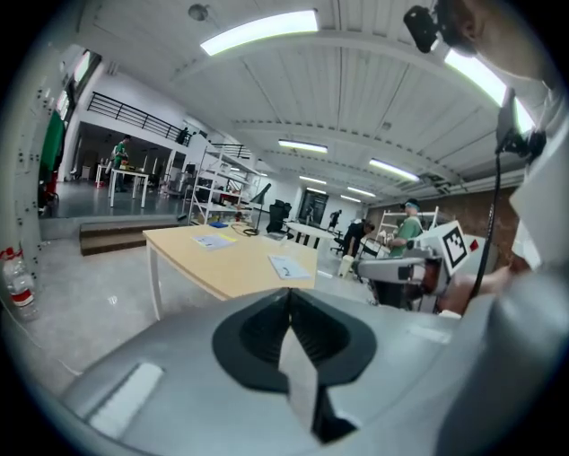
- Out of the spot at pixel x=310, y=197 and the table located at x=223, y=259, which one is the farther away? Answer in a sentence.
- Out of the spot at pixel x=310, y=197 and the table located at x=223, y=259, the one further from the camera is the spot at pixel x=310, y=197.
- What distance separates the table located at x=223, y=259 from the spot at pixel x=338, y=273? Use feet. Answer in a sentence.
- distance from the table located at x=223, y=259 to the spot at pixel x=338, y=273 is roughly 8.3 feet
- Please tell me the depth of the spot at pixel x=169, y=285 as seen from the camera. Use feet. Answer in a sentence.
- From where the picture was taken, the spot at pixel x=169, y=285 is about 3.7 feet away.
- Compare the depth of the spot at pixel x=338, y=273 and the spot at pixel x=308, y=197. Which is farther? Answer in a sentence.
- Comparing how far the spot at pixel x=338, y=273 and the spot at pixel x=308, y=197 are from the camera, the farther is the spot at pixel x=308, y=197.
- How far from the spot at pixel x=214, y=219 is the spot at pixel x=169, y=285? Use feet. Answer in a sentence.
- A straight line from the spot at pixel x=169, y=285 to the spot at pixel x=214, y=219 would be 7.0 feet long.
